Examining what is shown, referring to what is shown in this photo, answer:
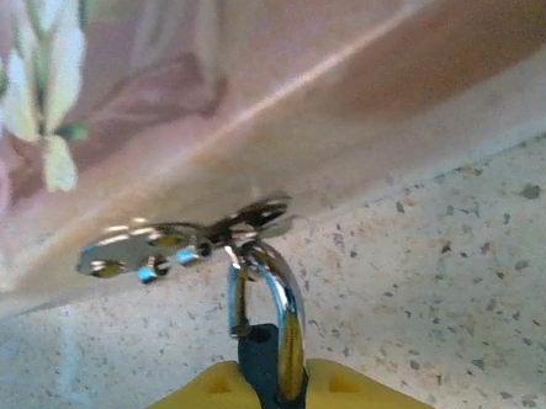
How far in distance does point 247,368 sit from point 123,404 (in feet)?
0.51

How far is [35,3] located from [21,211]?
0.100 feet

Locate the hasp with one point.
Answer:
[178,242]

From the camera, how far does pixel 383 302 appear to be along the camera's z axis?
0.418 feet

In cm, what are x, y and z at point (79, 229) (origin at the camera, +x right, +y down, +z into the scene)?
(-2.7, 0.3, 6.7)

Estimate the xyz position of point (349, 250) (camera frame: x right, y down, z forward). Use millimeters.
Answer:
(21, 13, 134)

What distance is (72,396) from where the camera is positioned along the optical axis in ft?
0.81

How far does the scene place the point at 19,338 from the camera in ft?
0.94

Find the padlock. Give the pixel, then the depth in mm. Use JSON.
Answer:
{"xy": [261, 356], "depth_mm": 88}

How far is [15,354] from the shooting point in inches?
11.54

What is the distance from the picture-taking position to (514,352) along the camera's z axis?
0.11m

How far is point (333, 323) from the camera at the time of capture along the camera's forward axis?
0.14 metres

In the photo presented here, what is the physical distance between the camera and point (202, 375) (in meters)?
0.08

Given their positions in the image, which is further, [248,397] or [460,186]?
[460,186]

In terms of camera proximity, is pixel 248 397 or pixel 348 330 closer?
pixel 248 397

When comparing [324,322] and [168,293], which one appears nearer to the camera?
[324,322]

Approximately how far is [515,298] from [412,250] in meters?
0.03

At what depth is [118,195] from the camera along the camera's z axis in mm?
61
